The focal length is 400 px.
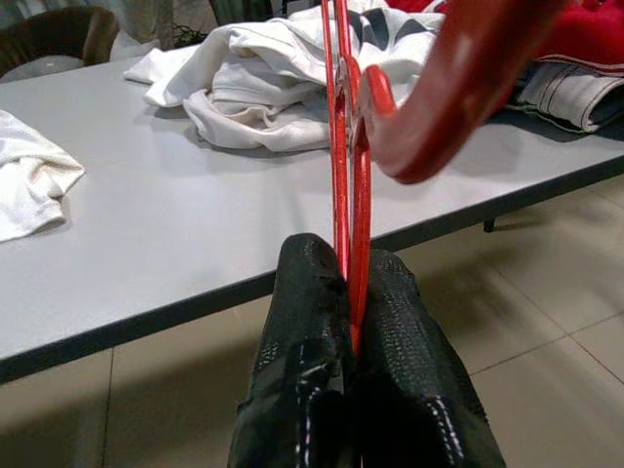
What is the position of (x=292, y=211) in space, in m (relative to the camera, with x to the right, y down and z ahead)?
(-0.013, -0.013, 0.254)

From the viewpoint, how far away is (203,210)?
0.27 meters

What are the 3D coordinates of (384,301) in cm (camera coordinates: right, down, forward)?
(1.2, 1.2, 6.7)

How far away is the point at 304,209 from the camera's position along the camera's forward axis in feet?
0.83

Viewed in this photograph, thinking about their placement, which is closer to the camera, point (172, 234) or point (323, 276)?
point (323, 276)

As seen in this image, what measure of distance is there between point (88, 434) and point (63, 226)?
0.80 meters

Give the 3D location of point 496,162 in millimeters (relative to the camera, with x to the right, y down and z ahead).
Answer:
(126, -47, 270)

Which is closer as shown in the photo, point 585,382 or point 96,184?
point 96,184

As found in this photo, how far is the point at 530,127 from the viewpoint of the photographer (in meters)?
0.30

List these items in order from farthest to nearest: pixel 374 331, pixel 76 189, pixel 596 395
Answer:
pixel 596 395 → pixel 76 189 → pixel 374 331

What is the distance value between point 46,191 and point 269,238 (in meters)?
0.18

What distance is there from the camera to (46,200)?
0.892 feet

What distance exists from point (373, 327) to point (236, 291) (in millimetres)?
156

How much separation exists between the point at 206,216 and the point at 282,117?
129 millimetres

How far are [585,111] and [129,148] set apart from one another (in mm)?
373

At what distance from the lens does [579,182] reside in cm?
26.2

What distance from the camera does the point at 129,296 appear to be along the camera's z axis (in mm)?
210

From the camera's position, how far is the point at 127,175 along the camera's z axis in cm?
32.3

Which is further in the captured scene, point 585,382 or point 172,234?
point 585,382

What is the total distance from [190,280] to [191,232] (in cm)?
4.4

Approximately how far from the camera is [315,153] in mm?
310

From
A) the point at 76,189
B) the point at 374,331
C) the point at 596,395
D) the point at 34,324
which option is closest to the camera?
the point at 374,331

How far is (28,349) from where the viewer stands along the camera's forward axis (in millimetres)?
190
